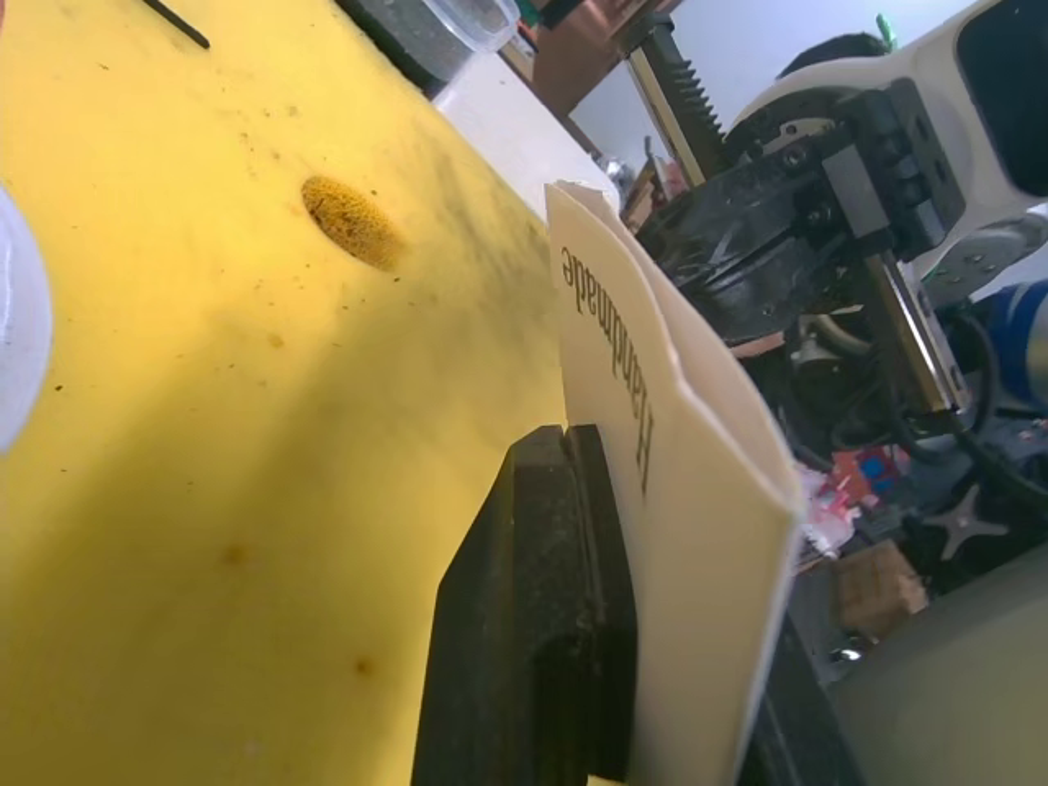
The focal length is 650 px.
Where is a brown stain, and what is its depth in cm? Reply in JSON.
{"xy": [347, 216], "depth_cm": 22.7}
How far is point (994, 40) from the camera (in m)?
0.133
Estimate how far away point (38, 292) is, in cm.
11.6
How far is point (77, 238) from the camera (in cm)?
14.2
